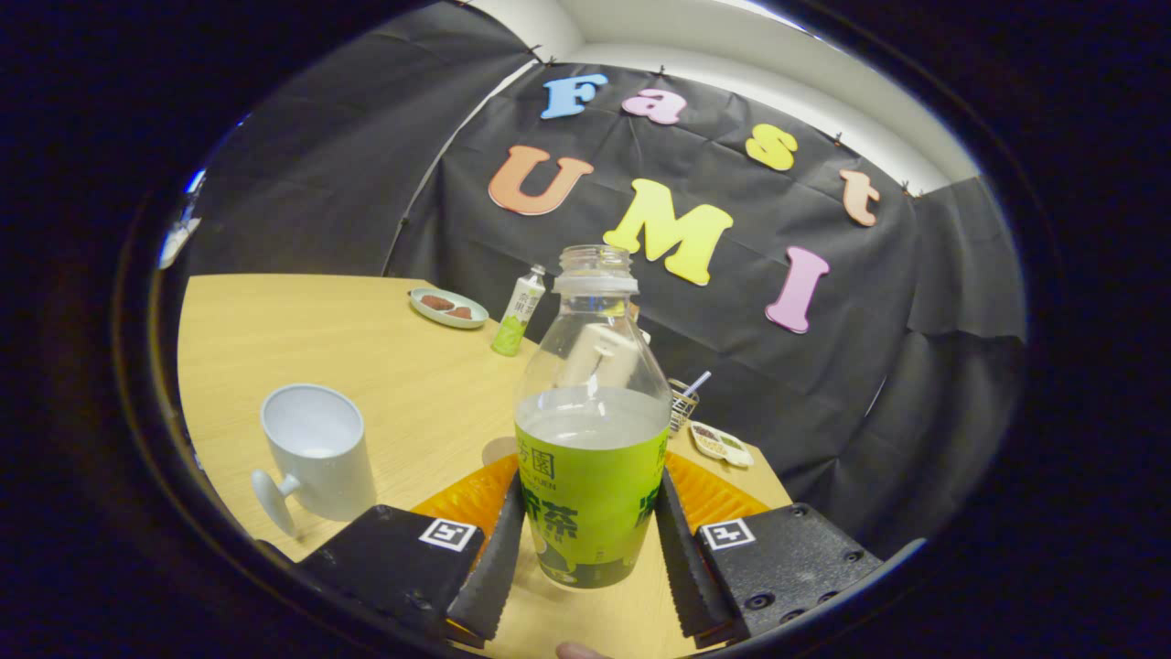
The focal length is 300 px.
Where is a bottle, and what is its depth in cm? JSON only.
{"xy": [591, 390], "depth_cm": 9.6}
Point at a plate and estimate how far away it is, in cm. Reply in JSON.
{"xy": [416, 294], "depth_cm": 66.7}
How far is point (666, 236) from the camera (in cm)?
77.4
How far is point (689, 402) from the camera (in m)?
0.556
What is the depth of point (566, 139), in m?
0.781
